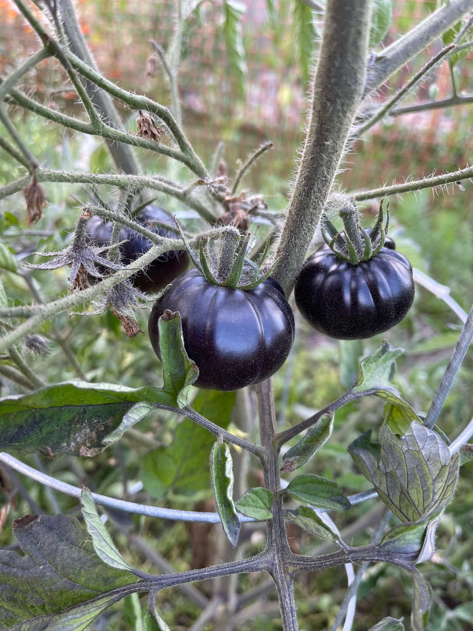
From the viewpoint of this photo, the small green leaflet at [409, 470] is 26.0 centimetres away.
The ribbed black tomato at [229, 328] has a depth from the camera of 26.4 centimetres.
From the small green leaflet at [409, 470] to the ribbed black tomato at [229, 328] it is 9.3 centimetres.
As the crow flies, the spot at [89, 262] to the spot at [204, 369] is 6.6 centimetres.
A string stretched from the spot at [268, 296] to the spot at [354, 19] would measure 11.5 centimetres.
